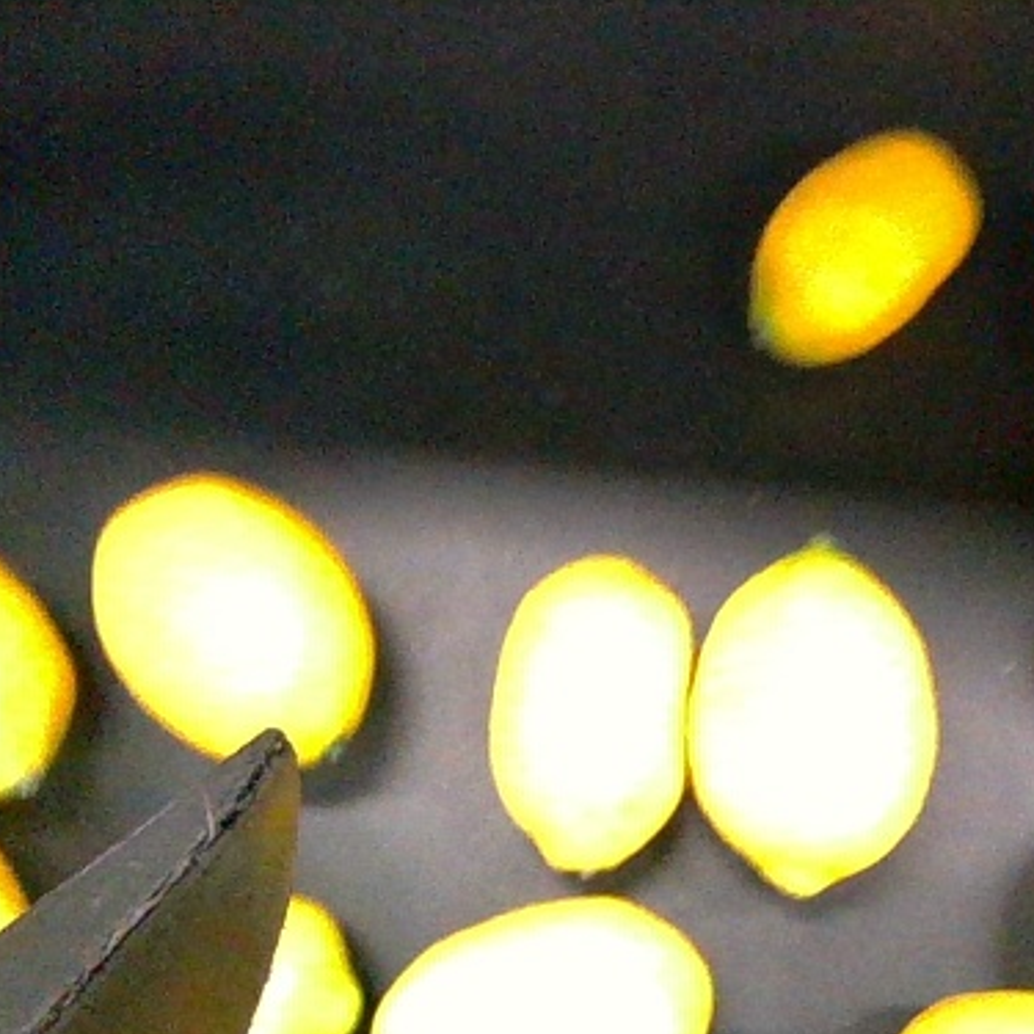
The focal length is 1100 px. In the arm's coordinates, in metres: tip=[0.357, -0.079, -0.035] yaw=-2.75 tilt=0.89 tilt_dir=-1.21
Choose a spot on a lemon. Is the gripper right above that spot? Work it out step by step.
Lemon: at (541, 1029)
Spot straight below the gripper: (646, 895)
Gap right in the image ≈ -0.024 m
Gap up in the image ≈ -0.030 m
Image right, in the arm's axes = (cos(yaw), sin(yaw)) = (cos(-2.75), sin(-2.75)) = (-0.924, -0.382)
Image up, in the arm's axes = (-sin(yaw), cos(yaw)) = (0.382, -0.924)
Move = gap right × image right + gap up × image up = -0.024 × (-0.924, -0.382) + (-0.030) × (0.382, -0.924) = (0.011, 0.037) m
Target = tip + move = (0.357, -0.079) + (0.011, 0.037) = (0.368, -0.042) m
Length of the move = √(0.011² + 0.037²) = 0.039 m
Lined up (within 0.02 m)? 0.039 ≥ 0.02, so no
